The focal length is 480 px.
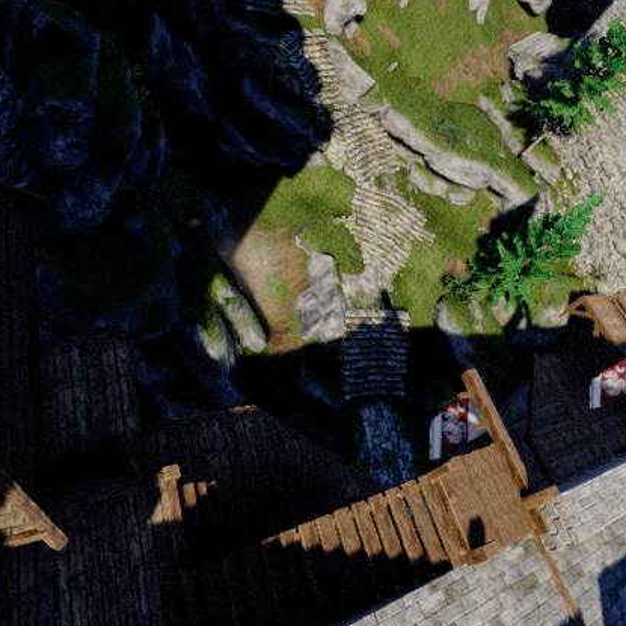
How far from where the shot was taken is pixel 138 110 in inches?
596

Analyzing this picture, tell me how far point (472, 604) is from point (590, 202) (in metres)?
18.5

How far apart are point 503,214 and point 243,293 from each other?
1628cm

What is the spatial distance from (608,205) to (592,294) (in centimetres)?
553

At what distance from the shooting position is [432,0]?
91.4ft

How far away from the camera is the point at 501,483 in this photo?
36.3 feet

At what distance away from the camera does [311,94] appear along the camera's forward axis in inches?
905

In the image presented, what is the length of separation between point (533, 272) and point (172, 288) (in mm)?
17461

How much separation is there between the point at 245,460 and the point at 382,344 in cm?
999

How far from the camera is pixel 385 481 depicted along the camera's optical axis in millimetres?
21342

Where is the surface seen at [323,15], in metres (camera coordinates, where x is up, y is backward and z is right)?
(15.59, -24.37, 0.61)

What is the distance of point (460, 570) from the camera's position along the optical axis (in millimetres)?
9635

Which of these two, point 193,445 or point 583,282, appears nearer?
point 193,445

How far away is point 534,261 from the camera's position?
944 inches

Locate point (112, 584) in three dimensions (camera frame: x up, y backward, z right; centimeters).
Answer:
(-500, -979, -365)

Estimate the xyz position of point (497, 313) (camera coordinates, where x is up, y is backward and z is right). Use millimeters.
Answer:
(58, -26963, 10712)

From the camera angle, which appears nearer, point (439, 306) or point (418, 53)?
point (439, 306)

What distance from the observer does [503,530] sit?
34.0 ft

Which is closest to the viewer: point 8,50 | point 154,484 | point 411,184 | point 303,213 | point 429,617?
point 429,617

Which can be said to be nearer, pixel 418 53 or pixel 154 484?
pixel 154 484

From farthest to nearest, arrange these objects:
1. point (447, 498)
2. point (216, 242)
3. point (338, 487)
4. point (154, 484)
point (216, 242)
point (338, 487)
point (154, 484)
point (447, 498)

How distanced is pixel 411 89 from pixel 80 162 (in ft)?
68.0

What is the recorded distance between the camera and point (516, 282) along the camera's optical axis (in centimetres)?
2475
